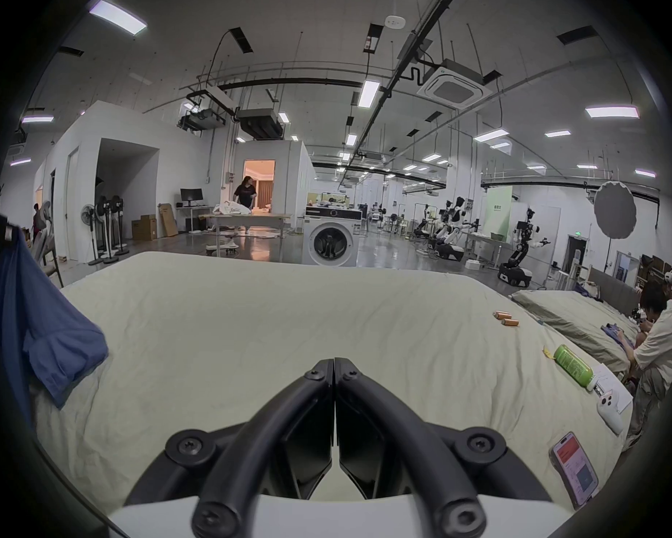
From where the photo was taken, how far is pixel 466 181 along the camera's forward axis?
569.5 centimetres

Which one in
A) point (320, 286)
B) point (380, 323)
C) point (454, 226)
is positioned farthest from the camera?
point (454, 226)

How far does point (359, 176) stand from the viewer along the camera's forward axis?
7.725 m

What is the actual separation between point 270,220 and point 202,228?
4.604 meters

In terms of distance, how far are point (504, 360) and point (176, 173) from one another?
683.0 cm

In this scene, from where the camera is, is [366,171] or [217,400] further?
[366,171]

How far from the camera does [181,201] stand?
466.9 centimetres

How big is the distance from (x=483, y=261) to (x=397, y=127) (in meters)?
6.911

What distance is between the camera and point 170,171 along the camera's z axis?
12.959 feet

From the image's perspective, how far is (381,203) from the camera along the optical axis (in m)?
7.829

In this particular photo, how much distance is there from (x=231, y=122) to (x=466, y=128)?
25.930ft

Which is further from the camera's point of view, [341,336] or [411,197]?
[411,197]

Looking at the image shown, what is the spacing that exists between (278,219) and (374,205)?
21.319 ft

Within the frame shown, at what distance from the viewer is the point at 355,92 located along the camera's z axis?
18.259ft

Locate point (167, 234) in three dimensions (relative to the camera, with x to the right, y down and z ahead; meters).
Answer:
(-4.335, -0.903, 4.096)

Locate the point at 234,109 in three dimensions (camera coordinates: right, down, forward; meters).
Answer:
(-3.082, -4.851, 4.541)

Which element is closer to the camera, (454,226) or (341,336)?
(341,336)

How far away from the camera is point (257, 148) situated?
234.03 inches

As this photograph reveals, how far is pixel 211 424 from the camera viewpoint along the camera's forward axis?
0.199 metres

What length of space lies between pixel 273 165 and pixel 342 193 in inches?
113.28

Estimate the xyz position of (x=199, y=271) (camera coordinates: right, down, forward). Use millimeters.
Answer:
(-566, 11, 739)

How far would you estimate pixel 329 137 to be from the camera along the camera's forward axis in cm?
799.7

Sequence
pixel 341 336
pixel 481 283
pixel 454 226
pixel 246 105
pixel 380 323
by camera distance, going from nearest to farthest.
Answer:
pixel 341 336
pixel 380 323
pixel 481 283
pixel 454 226
pixel 246 105
